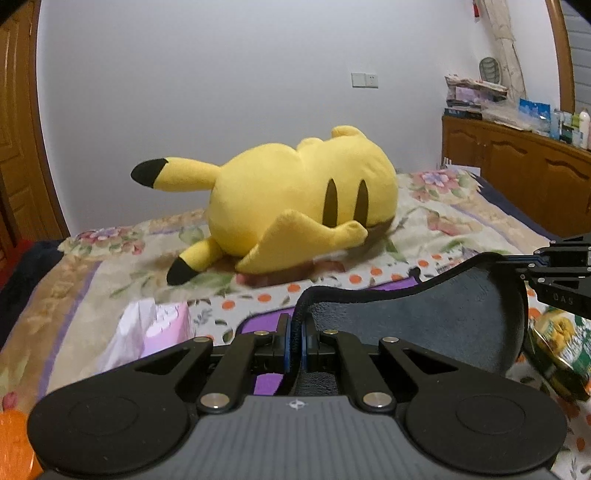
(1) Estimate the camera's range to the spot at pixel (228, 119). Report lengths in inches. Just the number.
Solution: 52.1
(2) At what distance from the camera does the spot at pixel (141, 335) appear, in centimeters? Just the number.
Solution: 25.6
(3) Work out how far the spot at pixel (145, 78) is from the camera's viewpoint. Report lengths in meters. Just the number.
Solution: 1.082
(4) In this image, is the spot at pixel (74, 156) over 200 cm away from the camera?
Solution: nope
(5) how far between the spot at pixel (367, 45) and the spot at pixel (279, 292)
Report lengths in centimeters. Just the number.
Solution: 159.7
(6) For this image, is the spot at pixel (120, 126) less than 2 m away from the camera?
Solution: yep
